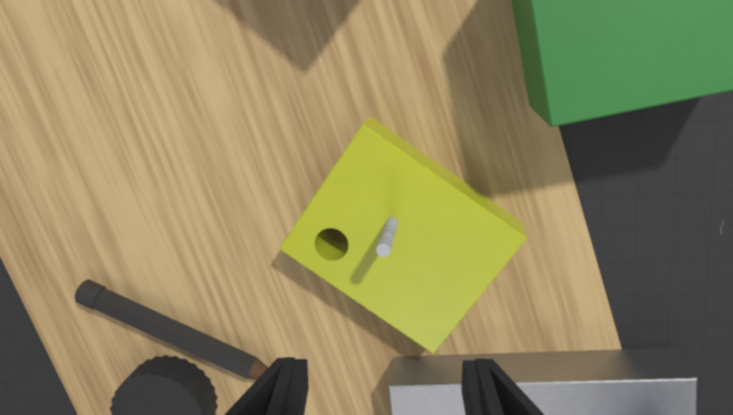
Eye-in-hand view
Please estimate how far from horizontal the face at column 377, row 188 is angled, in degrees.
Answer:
0
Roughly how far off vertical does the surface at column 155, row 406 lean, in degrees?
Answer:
90
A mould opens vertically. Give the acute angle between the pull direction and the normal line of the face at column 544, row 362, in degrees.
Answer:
90
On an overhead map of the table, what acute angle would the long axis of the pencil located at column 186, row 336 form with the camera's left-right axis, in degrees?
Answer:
23
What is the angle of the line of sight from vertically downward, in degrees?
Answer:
17
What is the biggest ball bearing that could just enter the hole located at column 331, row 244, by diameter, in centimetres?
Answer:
1.2
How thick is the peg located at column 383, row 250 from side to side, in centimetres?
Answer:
0.4
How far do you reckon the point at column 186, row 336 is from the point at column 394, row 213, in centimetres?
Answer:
10.4
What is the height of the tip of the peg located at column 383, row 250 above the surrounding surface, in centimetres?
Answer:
3.0
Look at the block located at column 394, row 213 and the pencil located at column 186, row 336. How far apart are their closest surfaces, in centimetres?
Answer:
5.2
